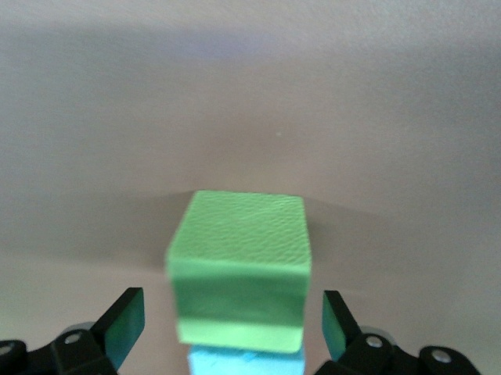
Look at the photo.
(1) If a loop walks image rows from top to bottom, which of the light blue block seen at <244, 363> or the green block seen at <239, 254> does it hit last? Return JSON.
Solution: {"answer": "the light blue block"}
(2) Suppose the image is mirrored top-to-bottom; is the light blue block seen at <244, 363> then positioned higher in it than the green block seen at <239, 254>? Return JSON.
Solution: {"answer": "yes"}
